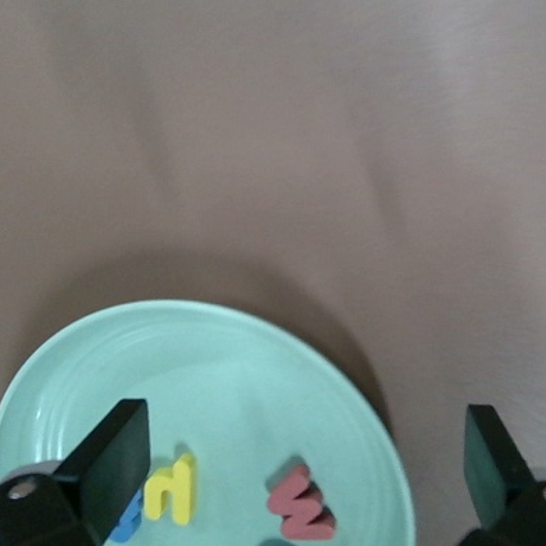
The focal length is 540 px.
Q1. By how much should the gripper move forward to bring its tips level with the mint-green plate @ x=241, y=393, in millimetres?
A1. 86

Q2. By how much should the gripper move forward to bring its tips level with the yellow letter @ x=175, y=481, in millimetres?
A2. 87

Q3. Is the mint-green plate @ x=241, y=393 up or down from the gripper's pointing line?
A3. down

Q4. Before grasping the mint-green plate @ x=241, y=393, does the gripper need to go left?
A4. Yes.

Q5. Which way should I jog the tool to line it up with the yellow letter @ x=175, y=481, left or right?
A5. left

